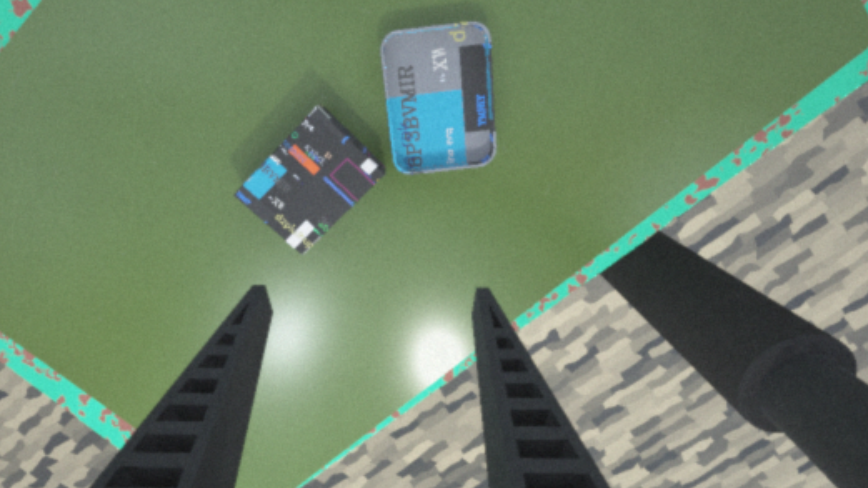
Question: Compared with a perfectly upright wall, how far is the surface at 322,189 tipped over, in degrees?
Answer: 90 degrees

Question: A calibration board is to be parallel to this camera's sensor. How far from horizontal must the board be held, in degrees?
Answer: 22 degrees

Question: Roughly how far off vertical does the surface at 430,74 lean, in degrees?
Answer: 90 degrees

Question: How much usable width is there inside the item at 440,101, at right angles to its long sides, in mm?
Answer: 63 mm

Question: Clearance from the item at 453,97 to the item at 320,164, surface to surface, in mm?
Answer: 7 mm

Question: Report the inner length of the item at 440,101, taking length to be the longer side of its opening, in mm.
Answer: 84 mm

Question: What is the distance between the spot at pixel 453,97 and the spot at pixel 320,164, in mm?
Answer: 95 mm

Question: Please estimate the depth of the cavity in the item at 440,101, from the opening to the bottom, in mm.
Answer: 9 mm

